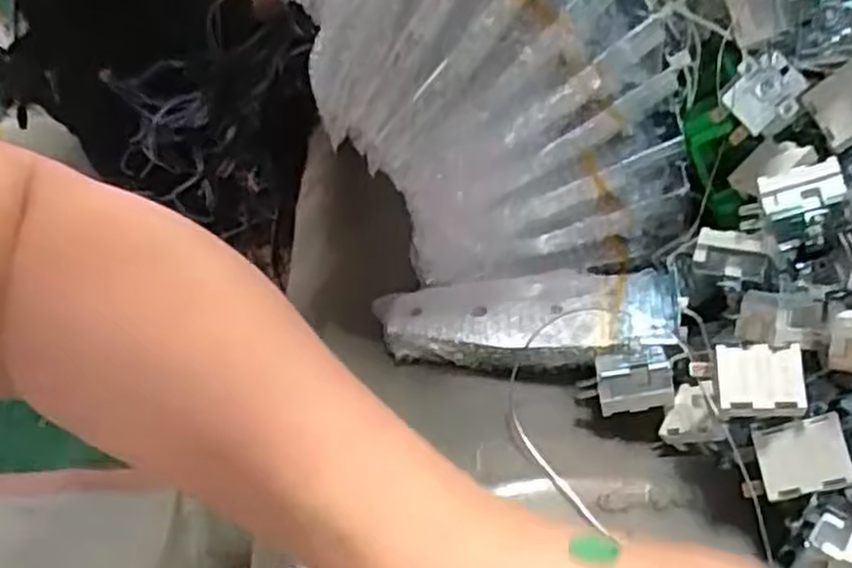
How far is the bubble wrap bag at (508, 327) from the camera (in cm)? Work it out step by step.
Opposite edges: (383, 341), (679, 306)
Real size ≈ 15.9 cm
Apparent size = √((679 - 383)² + (341 - 306)²) = 298 px
Focal length ≈ 780 px
Depth = focal length × real size / apparent size = 780 × 15.9 / 298 = 41.6 cm
